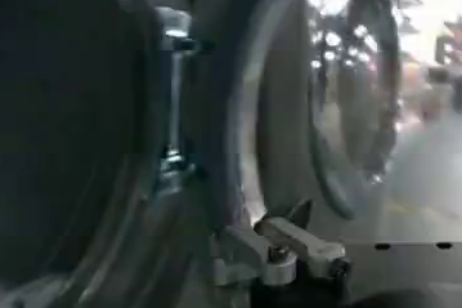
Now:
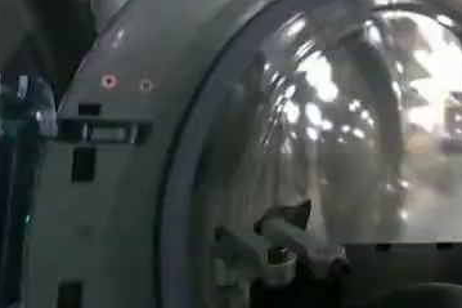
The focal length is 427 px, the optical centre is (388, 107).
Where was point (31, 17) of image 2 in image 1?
out of view
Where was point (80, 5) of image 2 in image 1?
out of view
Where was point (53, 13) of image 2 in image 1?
out of view
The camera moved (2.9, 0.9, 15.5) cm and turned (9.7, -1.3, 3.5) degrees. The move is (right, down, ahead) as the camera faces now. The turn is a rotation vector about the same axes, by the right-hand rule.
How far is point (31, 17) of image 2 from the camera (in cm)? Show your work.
Match in image 1: out of view, so can't triangulate
Estimated depth ≈ 25.6 cm
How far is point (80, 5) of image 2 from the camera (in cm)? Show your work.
Match in image 1: out of view, so can't triangulate
Estimated depth ≈ 27.6 cm
